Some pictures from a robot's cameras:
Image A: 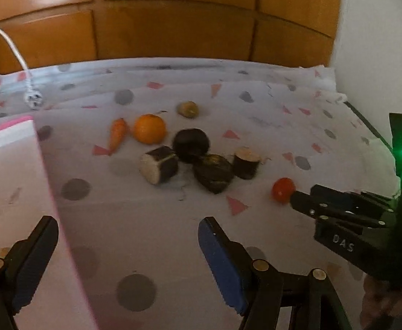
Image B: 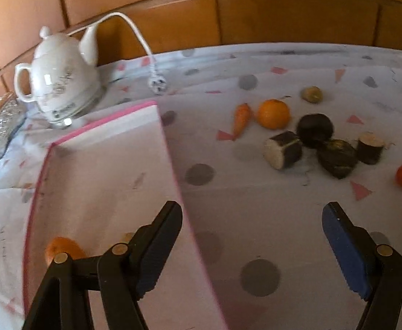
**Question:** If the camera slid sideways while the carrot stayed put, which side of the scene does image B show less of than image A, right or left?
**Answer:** Right

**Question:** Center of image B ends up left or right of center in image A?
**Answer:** Left

